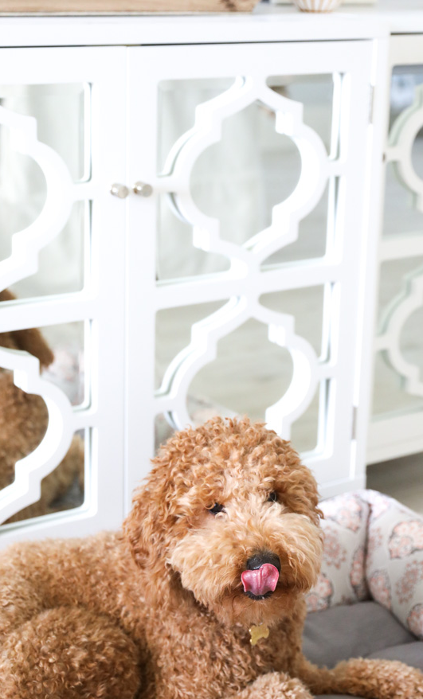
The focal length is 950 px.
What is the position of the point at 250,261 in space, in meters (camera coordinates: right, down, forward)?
(0.06, -0.14, 1.46)

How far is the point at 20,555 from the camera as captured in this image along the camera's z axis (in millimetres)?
1067

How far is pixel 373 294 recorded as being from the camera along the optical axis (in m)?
1.60

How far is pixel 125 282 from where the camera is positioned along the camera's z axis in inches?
53.2

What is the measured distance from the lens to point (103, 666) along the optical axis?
3.24 ft

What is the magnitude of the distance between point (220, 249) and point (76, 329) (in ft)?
0.81

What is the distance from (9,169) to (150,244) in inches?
8.7

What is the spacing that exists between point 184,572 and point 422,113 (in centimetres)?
105

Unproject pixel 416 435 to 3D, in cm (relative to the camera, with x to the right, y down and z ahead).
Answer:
(40, 17, 185)

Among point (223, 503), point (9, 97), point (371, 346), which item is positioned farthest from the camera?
point (371, 346)

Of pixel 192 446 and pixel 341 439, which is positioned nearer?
pixel 192 446

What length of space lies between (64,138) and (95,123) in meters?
0.06

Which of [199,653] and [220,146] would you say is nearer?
[199,653]

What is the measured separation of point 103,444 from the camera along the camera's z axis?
140 centimetres

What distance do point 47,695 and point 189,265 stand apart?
0.75 metres

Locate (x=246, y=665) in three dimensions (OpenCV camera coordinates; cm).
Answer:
(4, 34, 103)

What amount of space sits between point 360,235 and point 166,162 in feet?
1.24

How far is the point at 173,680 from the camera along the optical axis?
1.03 m

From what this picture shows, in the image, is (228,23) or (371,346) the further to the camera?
(371,346)

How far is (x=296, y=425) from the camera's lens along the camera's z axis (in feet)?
5.33

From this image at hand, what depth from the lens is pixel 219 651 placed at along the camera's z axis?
40.4 inches

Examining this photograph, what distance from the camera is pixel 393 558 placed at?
4.64ft

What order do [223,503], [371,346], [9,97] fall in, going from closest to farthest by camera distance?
[223,503]
[9,97]
[371,346]
